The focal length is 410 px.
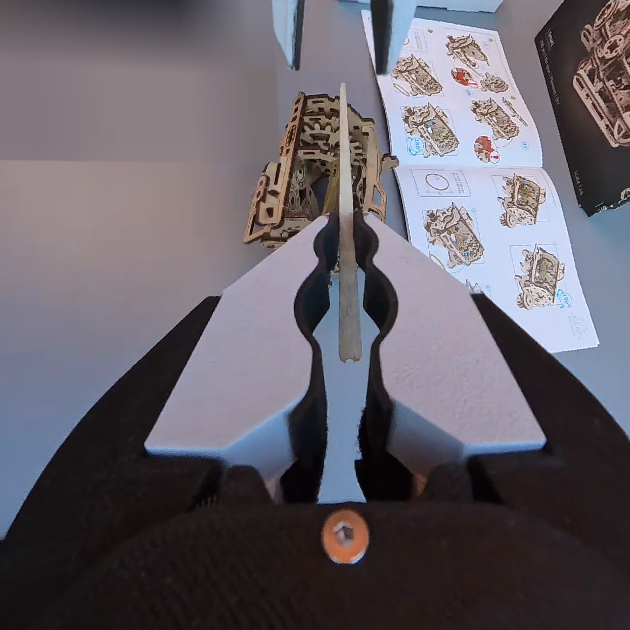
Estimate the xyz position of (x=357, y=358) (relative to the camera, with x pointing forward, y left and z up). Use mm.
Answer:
(147, -16, -14)

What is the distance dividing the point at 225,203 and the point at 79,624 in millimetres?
235

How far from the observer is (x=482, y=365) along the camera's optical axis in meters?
0.077

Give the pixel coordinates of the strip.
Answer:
(347, 224)

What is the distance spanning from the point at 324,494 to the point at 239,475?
19.0 cm

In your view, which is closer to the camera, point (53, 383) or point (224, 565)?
point (224, 565)

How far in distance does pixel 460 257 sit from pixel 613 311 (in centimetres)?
13.8

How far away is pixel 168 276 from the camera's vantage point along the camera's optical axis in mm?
244

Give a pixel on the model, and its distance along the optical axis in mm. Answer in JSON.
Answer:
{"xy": [313, 167], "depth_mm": 214}

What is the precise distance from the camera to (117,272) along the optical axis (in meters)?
0.239

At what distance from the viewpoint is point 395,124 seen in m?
0.289

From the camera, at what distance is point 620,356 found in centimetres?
29.7

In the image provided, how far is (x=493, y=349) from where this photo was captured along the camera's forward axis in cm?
8.0

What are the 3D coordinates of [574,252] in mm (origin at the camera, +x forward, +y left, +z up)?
(308, -212, 52)

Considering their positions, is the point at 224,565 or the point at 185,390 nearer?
the point at 224,565

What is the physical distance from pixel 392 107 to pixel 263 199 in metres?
0.168

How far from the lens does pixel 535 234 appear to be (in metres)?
0.299

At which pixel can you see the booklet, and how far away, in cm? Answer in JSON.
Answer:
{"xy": [476, 182], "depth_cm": 29.6}

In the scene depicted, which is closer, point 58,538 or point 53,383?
point 58,538

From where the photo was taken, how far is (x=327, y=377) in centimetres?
25.2
